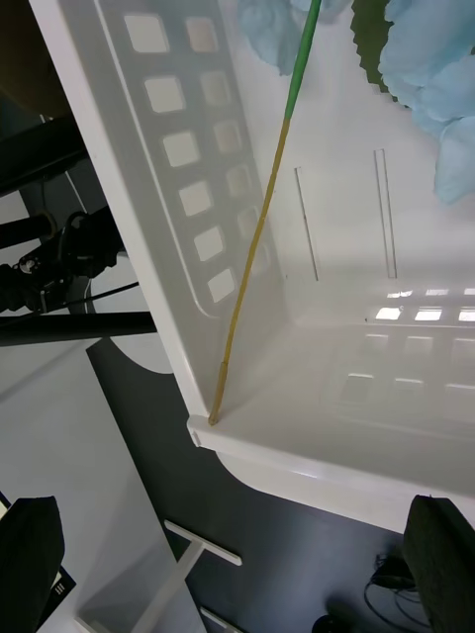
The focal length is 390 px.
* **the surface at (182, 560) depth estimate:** 235.2 cm
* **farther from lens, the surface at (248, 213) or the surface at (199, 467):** The surface at (199, 467)
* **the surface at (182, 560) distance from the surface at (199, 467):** 80.1 cm
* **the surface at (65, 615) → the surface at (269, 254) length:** 245.3 cm
